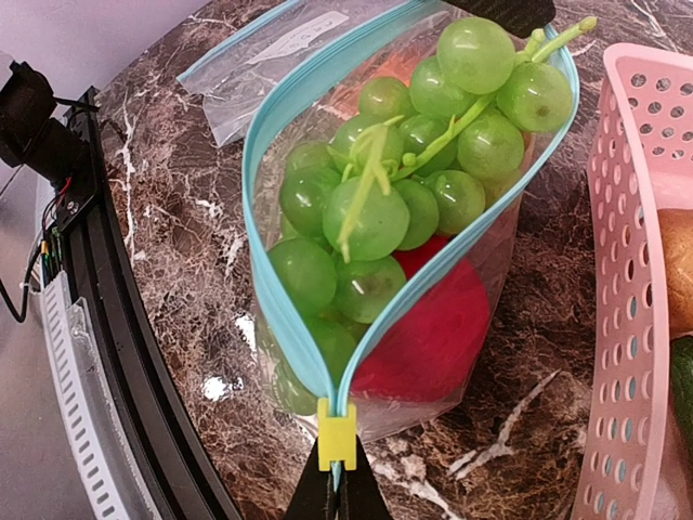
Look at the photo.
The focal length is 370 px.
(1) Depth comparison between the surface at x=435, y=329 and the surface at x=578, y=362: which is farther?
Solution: The surface at x=578, y=362.
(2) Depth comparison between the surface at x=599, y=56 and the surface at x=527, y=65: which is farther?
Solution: The surface at x=599, y=56.
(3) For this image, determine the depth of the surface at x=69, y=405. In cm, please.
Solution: Roughly 23.2 centimetres from the viewpoint.
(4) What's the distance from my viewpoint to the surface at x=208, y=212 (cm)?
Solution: I'd say 25.8 centimetres.
